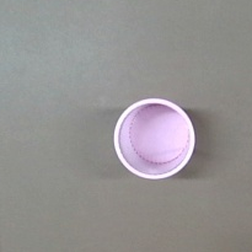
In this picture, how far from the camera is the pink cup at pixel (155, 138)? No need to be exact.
62 centimetres.

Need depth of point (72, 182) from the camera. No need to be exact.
64 centimetres.

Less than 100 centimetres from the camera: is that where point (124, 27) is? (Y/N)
Y.

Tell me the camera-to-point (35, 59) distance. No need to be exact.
64 centimetres.

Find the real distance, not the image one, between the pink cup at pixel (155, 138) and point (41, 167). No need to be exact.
16 centimetres.

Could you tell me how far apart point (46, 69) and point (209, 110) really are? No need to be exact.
22 centimetres.

